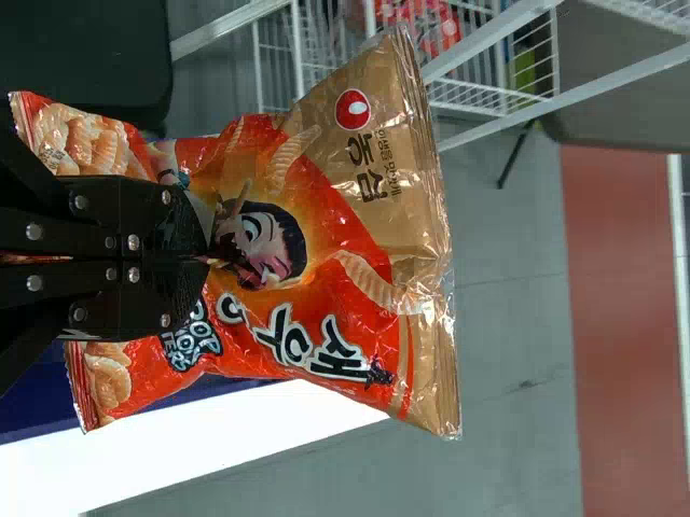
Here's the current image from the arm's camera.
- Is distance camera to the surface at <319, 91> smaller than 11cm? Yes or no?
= no
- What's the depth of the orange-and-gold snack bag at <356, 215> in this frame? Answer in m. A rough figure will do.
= 0.16
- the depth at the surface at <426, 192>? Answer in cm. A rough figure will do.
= 16
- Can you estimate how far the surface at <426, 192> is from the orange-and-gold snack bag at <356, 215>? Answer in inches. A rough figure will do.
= 1
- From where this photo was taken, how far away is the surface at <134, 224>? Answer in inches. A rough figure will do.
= 5
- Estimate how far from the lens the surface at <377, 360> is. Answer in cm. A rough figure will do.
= 17
